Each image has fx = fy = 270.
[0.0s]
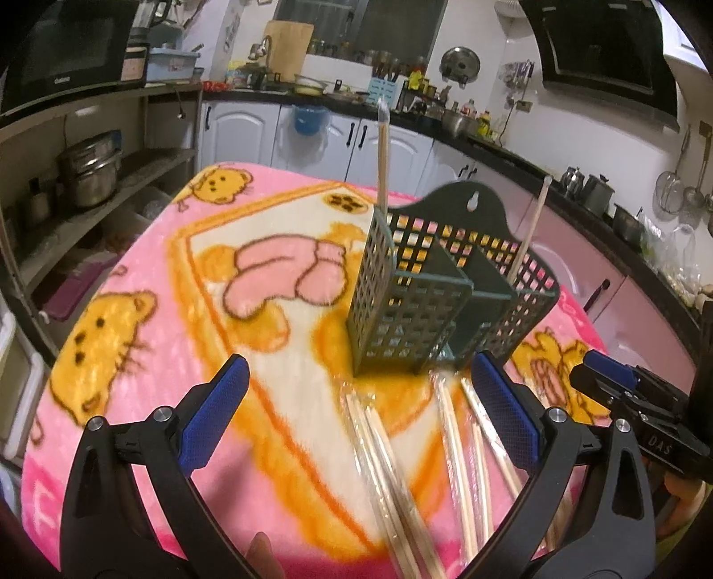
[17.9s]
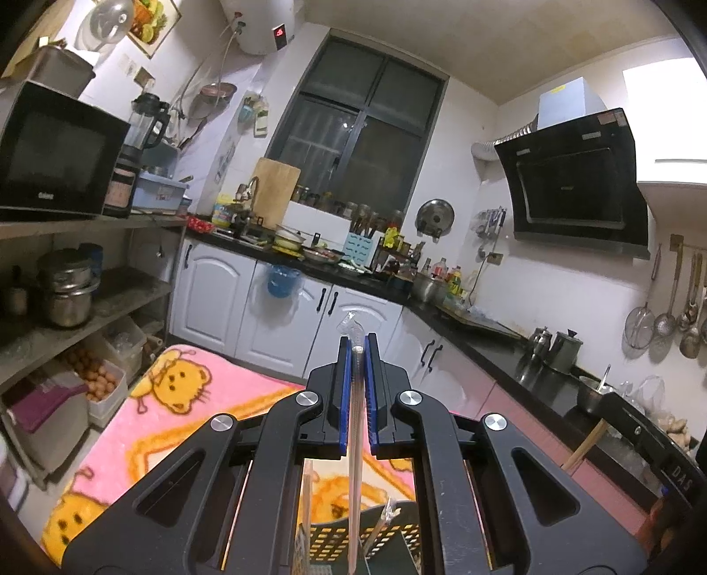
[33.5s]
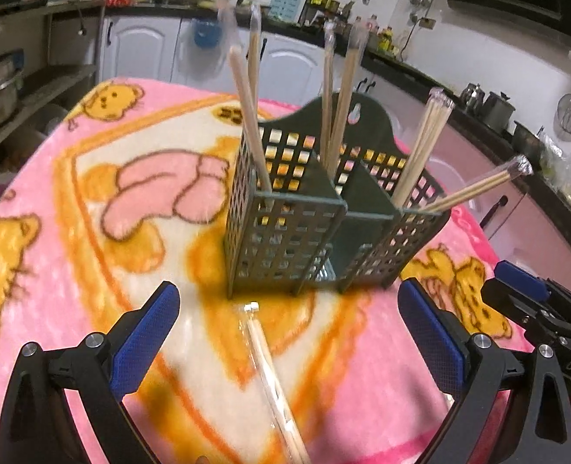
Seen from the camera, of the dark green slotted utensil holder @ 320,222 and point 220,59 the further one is point 220,59.
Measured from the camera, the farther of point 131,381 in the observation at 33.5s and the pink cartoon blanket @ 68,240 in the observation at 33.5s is the pink cartoon blanket @ 68,240 in the observation at 33.5s.
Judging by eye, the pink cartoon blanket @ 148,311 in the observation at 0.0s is 8.3 inches from the camera.
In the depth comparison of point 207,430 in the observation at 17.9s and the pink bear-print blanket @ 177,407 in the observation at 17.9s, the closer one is point 207,430 in the observation at 17.9s.
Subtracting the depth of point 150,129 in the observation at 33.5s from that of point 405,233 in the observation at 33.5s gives -5.7 inches.
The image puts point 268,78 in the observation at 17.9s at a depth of 60.8 inches.
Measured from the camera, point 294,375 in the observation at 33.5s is 7.2 inches away.
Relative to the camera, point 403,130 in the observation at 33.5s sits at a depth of 30.5 inches.
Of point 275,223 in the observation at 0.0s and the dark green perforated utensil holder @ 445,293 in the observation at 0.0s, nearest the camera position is the dark green perforated utensil holder @ 445,293 in the observation at 0.0s.
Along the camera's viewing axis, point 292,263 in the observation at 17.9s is 52.6 inches out.
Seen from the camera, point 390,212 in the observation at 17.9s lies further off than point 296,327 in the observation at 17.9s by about 23.3 inches.
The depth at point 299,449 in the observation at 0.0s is 6.4 inches.
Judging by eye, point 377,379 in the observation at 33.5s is 7.7 inches from the camera.
